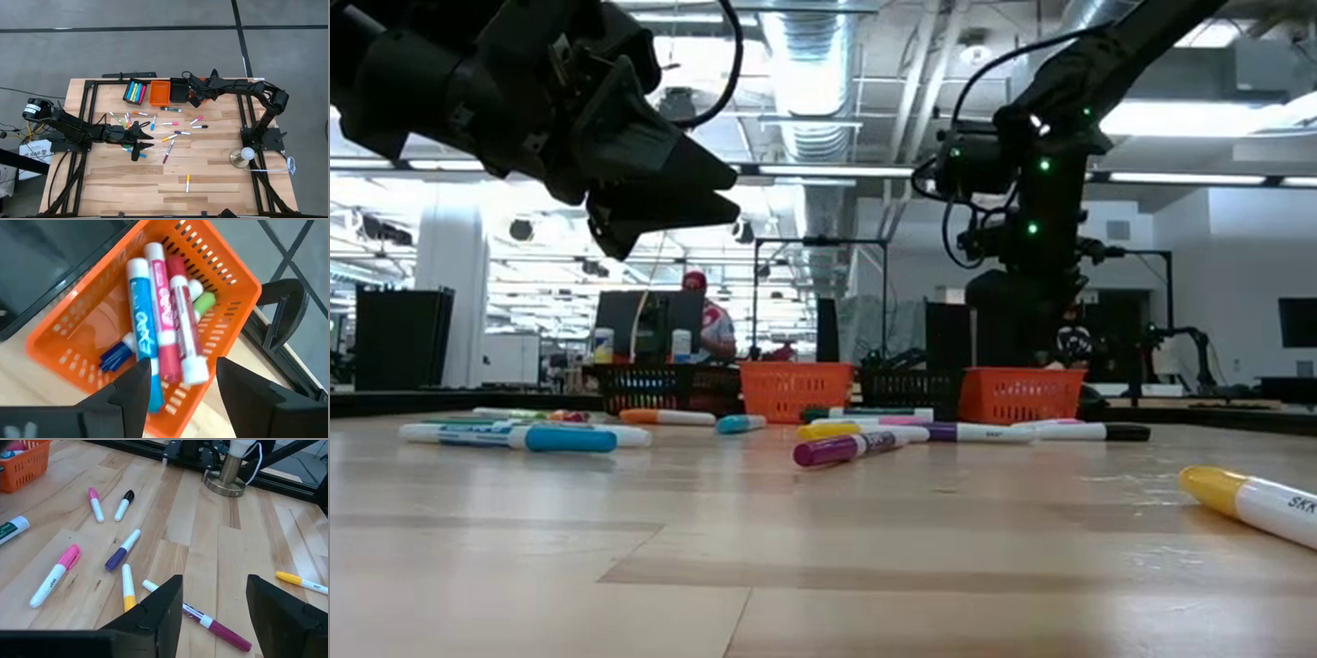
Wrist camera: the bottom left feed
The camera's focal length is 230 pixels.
From where the picture was taken, the magenta marker at (x=211, y=624) is about 0.24 m away.
